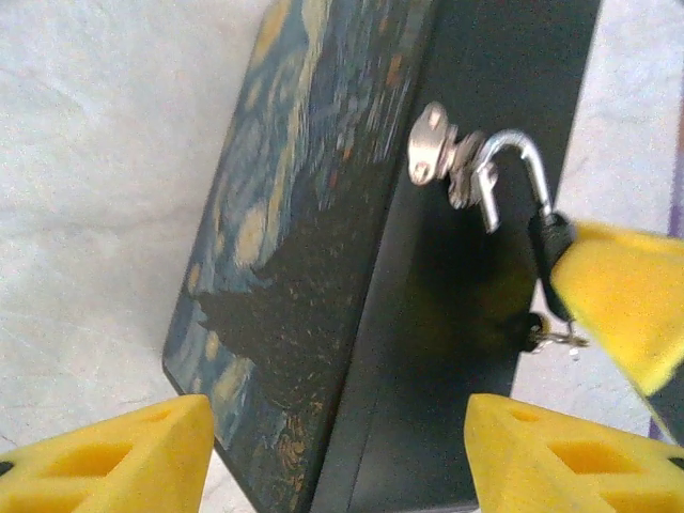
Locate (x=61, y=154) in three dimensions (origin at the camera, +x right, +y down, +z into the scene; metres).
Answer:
(-0.149, -0.056, 0.225)

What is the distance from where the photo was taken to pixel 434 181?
4.99 inches

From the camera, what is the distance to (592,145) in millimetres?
497

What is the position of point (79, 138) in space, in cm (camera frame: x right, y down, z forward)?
(-14.1, -6.6, 22.8)

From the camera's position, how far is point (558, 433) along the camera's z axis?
0.233ft

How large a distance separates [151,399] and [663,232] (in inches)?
27.91

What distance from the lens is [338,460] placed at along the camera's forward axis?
0.378ft

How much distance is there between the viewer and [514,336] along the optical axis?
15.5cm

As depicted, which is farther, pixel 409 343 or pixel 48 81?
pixel 48 81

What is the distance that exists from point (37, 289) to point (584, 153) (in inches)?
21.35

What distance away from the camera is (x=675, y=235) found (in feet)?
2.101

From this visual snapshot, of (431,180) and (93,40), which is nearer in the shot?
(431,180)

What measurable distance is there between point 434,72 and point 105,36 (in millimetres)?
202

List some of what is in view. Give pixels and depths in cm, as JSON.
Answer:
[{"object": "clasp", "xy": [433, 144], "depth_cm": 12.4}]

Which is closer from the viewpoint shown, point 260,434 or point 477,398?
point 477,398

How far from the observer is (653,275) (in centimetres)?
10.5

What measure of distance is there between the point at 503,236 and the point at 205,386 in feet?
0.463

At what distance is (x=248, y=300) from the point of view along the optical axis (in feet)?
0.574
